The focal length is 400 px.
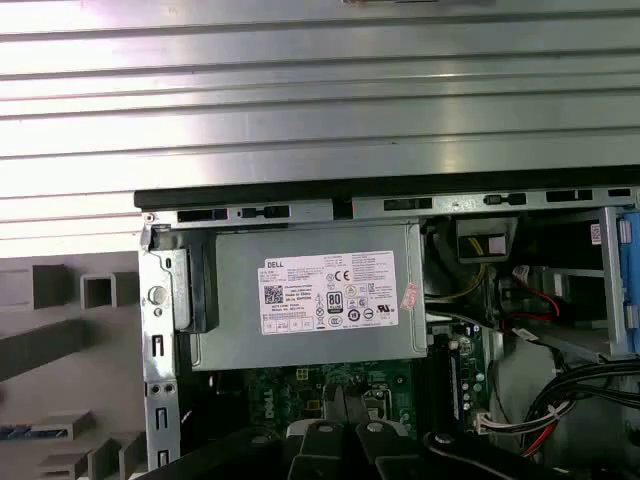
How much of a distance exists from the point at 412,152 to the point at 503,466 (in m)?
0.328

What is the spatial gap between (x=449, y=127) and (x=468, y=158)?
36 millimetres

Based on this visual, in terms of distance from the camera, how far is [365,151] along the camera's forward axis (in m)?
0.385

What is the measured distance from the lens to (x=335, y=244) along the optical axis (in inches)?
8.88

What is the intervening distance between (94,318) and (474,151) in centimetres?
39.8

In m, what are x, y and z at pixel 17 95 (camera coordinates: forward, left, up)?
(0.380, 0.292, 0.146)

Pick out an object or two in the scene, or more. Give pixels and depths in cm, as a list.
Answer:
- thin blue strip (21, 432): 34.6 cm

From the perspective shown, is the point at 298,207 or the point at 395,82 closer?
the point at 298,207

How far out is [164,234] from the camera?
213mm

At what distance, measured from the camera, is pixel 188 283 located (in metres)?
0.211

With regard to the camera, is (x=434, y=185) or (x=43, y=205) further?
(x=43, y=205)

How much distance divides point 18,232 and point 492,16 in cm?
50.9

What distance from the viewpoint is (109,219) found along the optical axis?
378 millimetres

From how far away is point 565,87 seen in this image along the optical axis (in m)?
0.390

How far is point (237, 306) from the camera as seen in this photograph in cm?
22.3

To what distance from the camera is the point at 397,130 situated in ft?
1.266

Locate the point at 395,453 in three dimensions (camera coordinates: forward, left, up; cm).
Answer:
(10.3, -2.0, -5.5)
